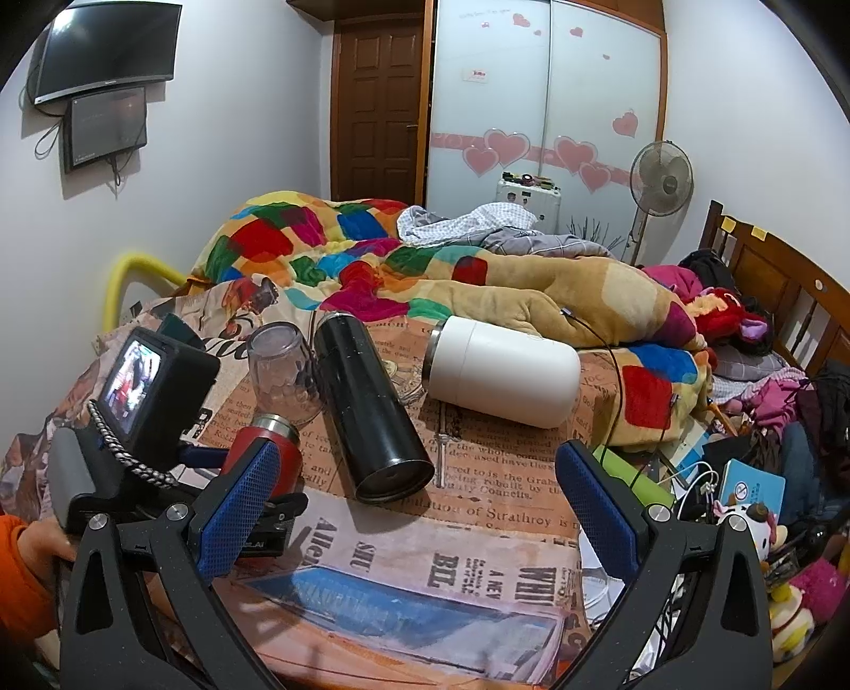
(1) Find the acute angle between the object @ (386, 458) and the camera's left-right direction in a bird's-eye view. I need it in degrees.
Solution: 65
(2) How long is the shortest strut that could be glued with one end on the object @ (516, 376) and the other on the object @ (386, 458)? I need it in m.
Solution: 0.032
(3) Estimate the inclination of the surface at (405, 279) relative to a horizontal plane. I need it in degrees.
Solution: 4
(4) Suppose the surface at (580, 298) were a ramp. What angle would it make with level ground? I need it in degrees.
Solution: 59
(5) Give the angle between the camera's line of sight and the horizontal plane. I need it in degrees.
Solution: 38
